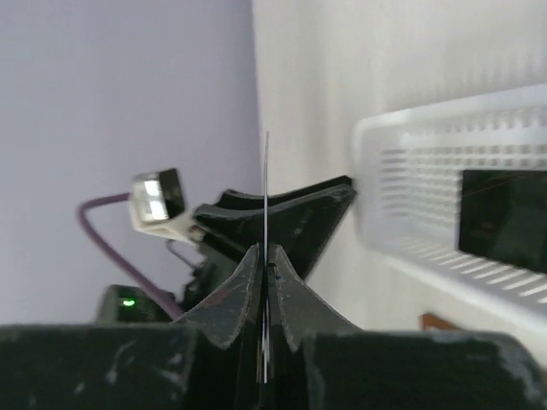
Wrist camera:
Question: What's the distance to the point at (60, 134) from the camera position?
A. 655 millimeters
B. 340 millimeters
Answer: A

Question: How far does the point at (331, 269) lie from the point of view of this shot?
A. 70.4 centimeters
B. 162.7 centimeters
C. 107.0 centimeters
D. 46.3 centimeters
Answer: D

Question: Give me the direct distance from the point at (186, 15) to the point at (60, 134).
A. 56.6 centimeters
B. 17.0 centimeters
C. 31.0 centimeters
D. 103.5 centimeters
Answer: C

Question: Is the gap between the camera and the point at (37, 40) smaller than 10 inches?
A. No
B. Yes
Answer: A

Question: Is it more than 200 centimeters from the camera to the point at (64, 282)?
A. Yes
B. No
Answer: B

